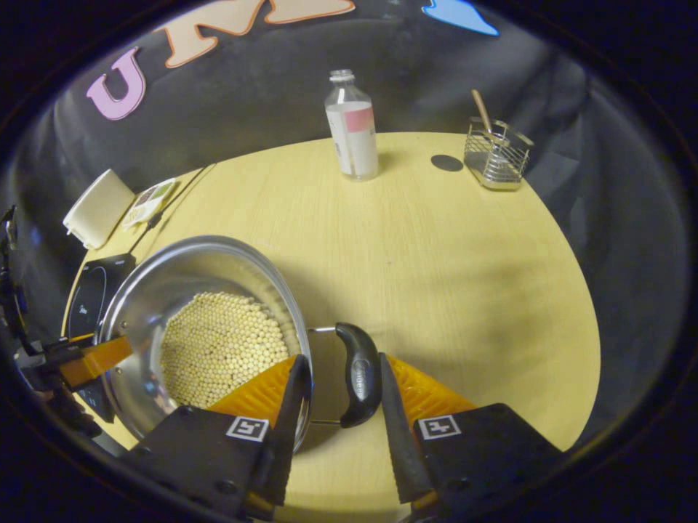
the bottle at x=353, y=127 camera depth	9.7 inches.
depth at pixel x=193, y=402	6.1 inches.
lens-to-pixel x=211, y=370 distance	7.1 inches.
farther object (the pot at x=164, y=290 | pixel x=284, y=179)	Pixel x=284, y=179.
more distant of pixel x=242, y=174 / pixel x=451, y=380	Pixel x=242, y=174.
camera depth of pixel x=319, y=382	7.4 inches.
